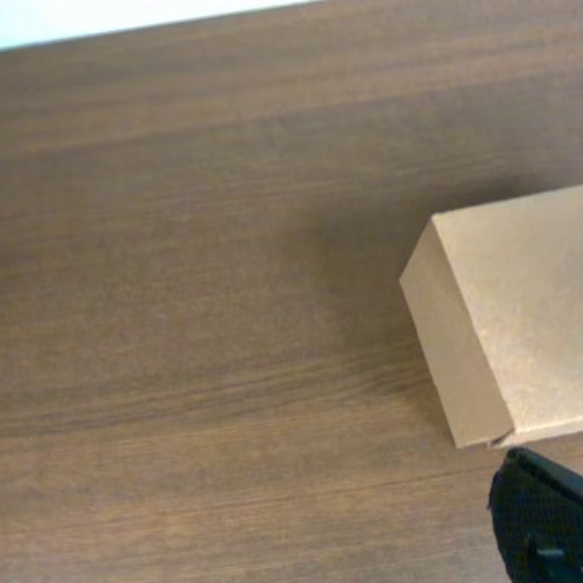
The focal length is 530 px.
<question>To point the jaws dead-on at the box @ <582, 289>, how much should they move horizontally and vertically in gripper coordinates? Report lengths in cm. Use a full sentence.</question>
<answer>To center the box @ <582, 289> on the tool axis, the gripper moves 19.1 centimetres right and 5.7 centimetres down.</answer>
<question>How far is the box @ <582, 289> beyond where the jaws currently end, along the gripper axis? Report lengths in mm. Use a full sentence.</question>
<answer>Moving straight along its axis, the tool tip reaches the level of the box @ <582, 289> after 198 millimetres.</answer>
